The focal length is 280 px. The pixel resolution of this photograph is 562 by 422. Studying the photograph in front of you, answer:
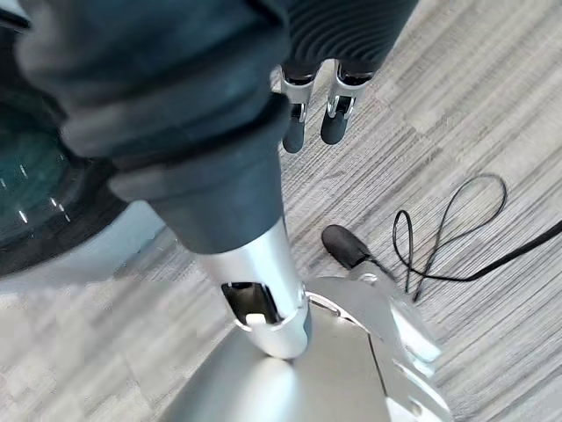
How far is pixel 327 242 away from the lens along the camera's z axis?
1.989 feet

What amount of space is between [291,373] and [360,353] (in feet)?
0.20

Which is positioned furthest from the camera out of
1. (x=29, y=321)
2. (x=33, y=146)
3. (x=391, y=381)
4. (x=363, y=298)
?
(x=29, y=321)

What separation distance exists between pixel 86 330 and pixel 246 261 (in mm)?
906

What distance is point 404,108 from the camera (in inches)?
23.93

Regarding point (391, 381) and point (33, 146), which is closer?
point (391, 381)

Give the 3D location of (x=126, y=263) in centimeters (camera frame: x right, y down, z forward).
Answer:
(-35.4, 10.1, 69.9)

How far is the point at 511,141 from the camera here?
556 millimetres

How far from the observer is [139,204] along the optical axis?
520 mm

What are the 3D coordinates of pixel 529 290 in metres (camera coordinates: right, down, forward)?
(0.513, 0.132, 0.534)

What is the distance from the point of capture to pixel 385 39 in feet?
0.31

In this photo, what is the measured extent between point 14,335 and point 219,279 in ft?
3.70

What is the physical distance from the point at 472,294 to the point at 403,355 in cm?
47.5

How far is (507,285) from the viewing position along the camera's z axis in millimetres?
543

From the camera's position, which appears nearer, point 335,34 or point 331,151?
point 335,34

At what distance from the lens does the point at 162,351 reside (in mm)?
705

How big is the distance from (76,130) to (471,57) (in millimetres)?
784

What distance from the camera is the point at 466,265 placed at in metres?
0.56

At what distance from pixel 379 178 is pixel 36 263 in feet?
2.21

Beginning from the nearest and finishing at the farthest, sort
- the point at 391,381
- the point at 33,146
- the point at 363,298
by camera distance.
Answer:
1. the point at 391,381
2. the point at 363,298
3. the point at 33,146

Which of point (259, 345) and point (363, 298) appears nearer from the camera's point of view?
point (259, 345)

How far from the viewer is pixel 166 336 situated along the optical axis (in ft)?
2.31

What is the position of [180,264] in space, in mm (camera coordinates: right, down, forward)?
(-221, 105, 711)
